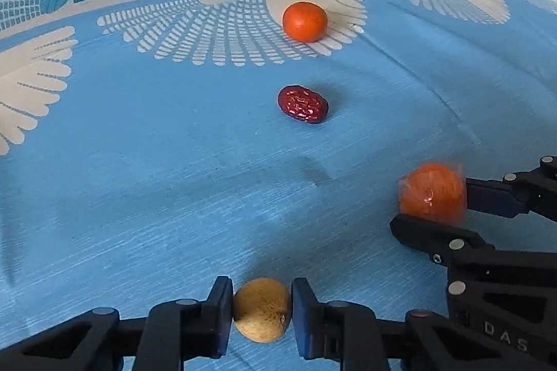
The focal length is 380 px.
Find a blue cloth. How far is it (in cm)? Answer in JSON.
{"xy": [121, 184], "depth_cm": 20.5}
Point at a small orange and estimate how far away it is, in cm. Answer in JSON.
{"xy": [304, 22], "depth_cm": 28.6}
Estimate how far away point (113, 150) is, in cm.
21.9
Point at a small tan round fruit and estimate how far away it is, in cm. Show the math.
Pixel: (261, 318)
Opposite edges: (260, 343), (263, 277)
Apparent size = √((263 - 260)² + (343 - 277)²) = 66 px
True size ≈ 2.6 cm
Depth = focal length · true size / apparent size = 380 · 2.6 / 66 = 15.0 cm
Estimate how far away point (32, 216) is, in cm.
18.7
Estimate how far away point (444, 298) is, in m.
0.18
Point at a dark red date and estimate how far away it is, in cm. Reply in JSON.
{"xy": [303, 103], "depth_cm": 23.5}
